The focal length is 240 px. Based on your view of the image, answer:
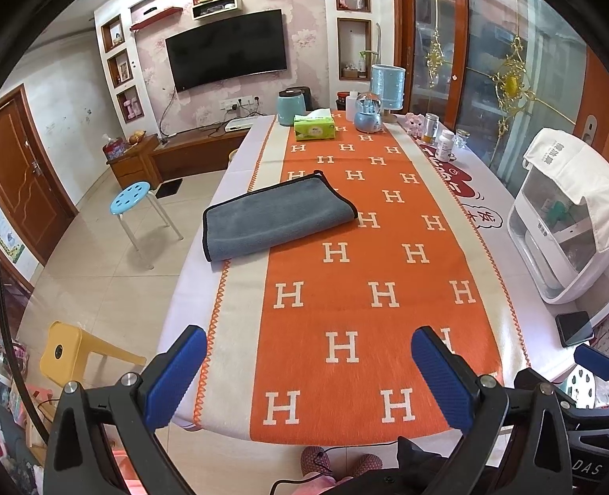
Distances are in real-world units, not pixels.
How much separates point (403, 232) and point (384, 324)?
209 millimetres

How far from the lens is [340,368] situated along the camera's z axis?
0.979 ft

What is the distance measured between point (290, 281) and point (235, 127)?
6.671 feet

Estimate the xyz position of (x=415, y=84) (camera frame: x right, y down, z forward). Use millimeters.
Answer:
(765, -1151, 1298)

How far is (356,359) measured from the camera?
1.005 ft

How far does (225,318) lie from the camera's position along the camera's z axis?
36.2cm

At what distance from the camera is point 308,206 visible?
50.9cm

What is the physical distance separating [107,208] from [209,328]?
9.132 feet

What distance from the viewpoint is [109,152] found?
1735mm

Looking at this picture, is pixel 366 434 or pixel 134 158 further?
pixel 134 158

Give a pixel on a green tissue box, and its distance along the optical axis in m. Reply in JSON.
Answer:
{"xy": [314, 127], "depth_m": 0.746}

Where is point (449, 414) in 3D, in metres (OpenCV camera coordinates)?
(0.052, 0.059, 0.061)

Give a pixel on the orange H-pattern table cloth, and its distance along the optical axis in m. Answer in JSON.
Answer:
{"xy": [371, 268], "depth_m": 0.411}

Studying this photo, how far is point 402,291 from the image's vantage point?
1.228 feet

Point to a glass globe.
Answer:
[367,113]

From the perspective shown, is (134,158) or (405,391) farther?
(134,158)

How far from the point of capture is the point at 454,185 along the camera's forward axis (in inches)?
23.03

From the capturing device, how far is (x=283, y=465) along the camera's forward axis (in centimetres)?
69.4

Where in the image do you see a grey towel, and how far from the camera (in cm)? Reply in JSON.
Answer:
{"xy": [274, 218], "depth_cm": 49.2}

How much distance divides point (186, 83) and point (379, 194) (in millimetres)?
2352

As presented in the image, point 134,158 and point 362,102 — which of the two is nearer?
point 362,102
